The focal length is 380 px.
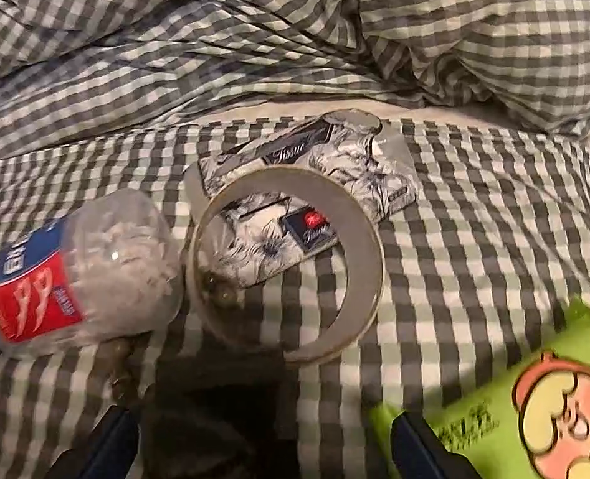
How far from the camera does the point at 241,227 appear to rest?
0.615 feet

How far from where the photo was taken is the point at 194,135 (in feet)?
0.93

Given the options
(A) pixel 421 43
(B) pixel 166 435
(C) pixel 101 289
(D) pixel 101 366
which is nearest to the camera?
(B) pixel 166 435

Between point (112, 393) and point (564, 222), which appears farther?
point (564, 222)

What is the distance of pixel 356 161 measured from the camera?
0.695 feet

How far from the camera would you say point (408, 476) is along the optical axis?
8.6 centimetres

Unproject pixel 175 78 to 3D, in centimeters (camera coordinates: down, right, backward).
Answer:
(-14.4, -9.9, -30.3)

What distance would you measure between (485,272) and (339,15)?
9.14 inches

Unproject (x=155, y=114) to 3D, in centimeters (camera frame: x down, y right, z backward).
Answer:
(-11.7, -12.1, -31.8)

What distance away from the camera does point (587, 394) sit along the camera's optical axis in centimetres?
11.5

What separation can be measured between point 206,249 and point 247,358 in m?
0.07

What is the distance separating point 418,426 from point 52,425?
16.2 centimetres

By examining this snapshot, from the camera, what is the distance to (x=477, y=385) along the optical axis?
15.4cm

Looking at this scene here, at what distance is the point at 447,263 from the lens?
20.1 centimetres

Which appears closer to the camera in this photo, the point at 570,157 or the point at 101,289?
the point at 101,289

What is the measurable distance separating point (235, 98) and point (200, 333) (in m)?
0.23

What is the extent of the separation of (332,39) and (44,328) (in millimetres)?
302

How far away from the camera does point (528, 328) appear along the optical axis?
0.17 meters

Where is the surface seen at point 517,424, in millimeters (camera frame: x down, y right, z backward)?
(63, 84, -112)

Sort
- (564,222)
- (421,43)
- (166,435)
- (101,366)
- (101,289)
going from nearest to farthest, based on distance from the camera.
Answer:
(166,435)
(101,289)
(101,366)
(564,222)
(421,43)

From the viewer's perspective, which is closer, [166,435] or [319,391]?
[166,435]

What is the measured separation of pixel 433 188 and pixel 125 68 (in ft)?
0.88

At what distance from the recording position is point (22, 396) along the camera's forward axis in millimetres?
148
